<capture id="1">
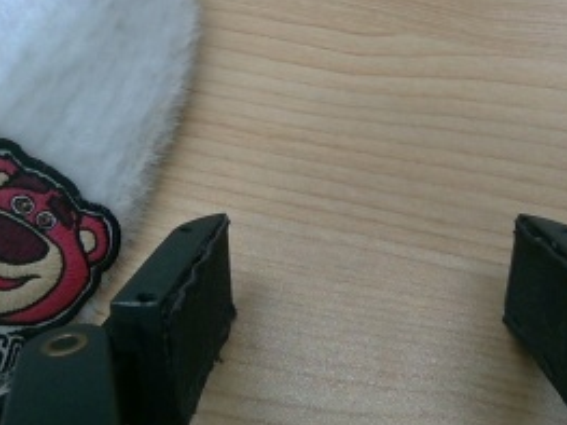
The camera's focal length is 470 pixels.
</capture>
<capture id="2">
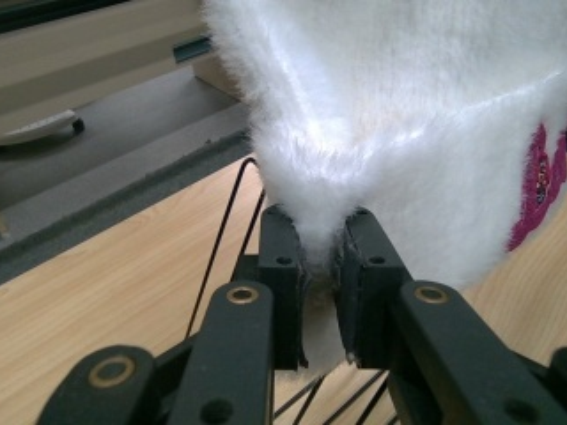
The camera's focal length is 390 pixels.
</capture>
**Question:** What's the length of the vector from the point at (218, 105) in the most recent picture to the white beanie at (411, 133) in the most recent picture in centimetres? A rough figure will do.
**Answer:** 181 cm.

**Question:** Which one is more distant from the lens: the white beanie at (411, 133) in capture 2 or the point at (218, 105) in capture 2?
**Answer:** The point at (218, 105) in capture 2.

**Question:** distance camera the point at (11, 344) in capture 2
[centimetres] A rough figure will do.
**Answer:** 36 cm.

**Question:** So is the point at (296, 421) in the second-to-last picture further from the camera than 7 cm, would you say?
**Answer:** Yes.

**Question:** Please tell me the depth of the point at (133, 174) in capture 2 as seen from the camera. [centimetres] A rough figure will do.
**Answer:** 147 cm.

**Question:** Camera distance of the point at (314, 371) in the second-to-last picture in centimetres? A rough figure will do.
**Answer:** 11 cm.

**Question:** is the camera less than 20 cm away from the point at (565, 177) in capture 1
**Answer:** Yes.

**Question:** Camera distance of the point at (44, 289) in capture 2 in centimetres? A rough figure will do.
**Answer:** 40 cm.

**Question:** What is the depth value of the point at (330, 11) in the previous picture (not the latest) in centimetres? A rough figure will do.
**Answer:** 17 cm.

